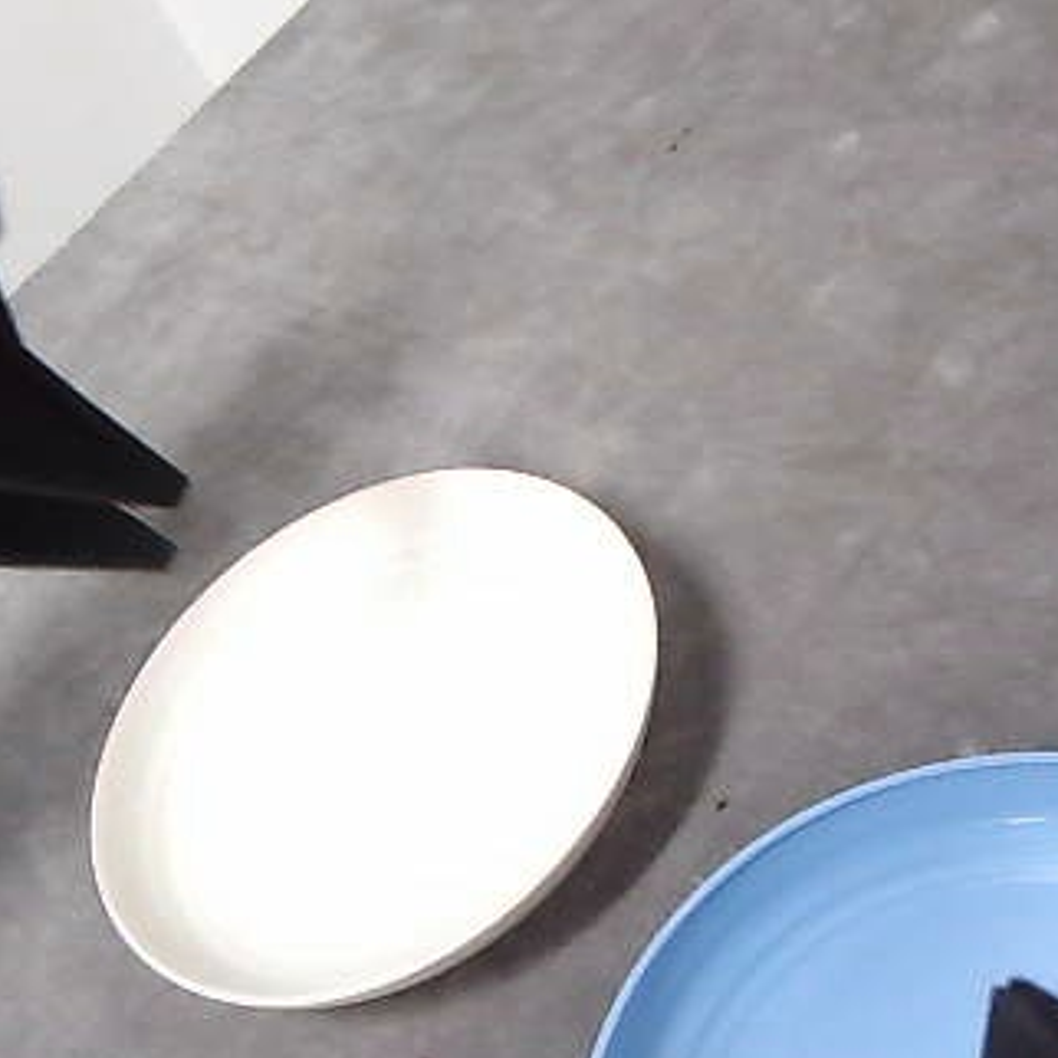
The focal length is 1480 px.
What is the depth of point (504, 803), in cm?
43.7
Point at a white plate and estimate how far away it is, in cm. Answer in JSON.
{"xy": [372, 744], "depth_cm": 48.0}
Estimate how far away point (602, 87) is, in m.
0.664
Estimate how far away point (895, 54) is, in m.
0.581
